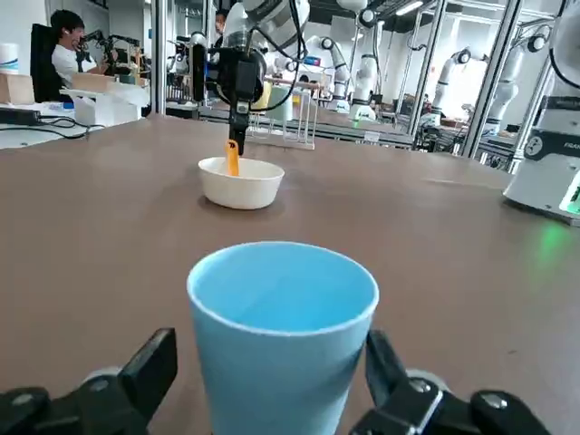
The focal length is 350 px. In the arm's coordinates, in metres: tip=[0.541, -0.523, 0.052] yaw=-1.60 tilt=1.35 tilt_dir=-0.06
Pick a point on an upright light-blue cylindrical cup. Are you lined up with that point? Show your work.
Upright light-blue cylindrical cup: at (282, 300)
Going straight down, the gripper lands at: (262, 426)
Offset right in the picture ≈ 0.003 m
Offset up in the picture ≈ 0.027 m
Picture right, in the arm's axes = (cos(yaw), sin(yaw)) = (cos(-1.60), sin(-1.60)) = (-0.029, -1.000)
Picture up, in the arm's axes = (-sin(yaw), cos(yaw)) = (1.000, -0.029)
Move = offset right * picture right + offset up * picture up = 0.003 * (-0.029, -1.000) + 0.027 * (1.000, -0.029) = (0.027, -0.004) m
Target = tip + move = (0.541, -0.523) + (0.027, -0.004) = (0.568, -0.527) m
Distance to move = sqrt(0.027^2 + (-0.004)^2) = 0.027 m
Lined up (within 0.02 m)? 0.027 >= 0.02, so no
